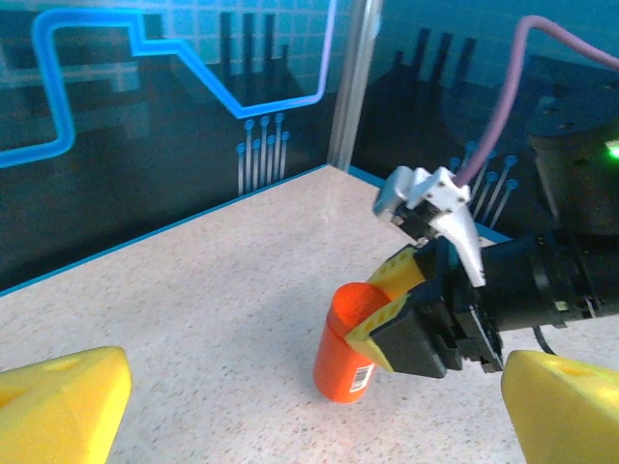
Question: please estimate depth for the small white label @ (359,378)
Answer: 319 millimetres

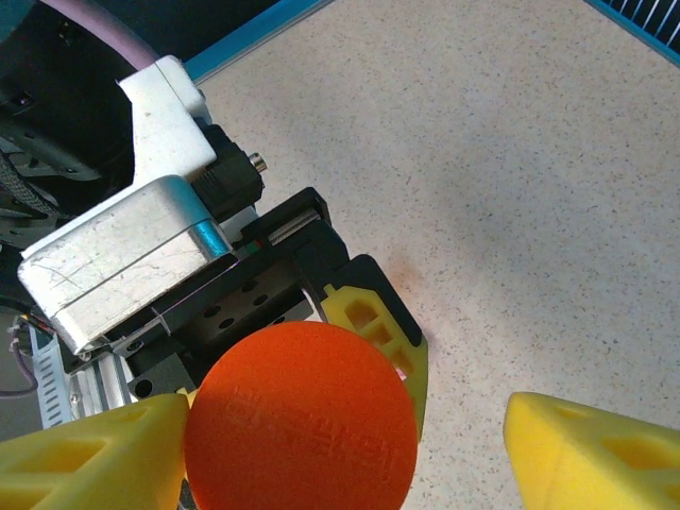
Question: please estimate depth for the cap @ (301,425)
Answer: 85 millimetres

